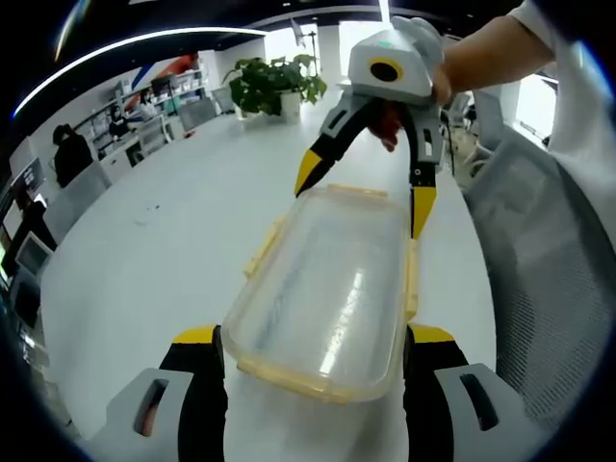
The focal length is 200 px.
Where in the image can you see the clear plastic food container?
(327,289)

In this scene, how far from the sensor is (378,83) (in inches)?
5.29

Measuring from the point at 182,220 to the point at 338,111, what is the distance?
0.295 m

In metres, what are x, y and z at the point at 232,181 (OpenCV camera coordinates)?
(-0.161, -0.100, 0.377)

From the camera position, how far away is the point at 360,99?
0.169 m

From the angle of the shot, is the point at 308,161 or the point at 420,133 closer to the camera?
the point at 420,133

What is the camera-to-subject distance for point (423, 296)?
0.185 meters

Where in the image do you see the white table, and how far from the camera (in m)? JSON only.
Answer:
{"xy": [154, 260], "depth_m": 0.239}

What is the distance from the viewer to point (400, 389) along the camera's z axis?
11.9cm

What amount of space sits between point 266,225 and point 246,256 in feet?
0.185

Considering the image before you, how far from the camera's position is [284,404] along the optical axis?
0.122 meters

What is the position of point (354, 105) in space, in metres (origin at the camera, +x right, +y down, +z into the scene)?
(0.041, -0.125, 0.172)

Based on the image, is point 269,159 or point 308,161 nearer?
point 308,161

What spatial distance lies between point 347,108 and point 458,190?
294 mm

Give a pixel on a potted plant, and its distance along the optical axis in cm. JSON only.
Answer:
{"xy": [274, 87], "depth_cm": 56.5}

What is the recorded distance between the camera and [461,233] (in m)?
0.244

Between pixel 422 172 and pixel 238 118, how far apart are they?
975 millimetres

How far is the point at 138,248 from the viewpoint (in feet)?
0.843

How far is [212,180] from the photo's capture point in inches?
15.35
